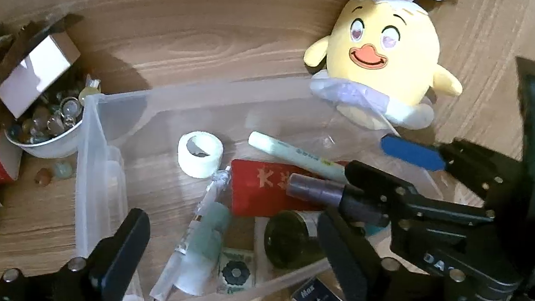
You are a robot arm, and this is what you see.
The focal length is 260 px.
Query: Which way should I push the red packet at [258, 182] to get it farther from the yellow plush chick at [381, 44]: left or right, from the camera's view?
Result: Left.
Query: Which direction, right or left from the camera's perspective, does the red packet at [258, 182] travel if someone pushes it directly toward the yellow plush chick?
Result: Right.
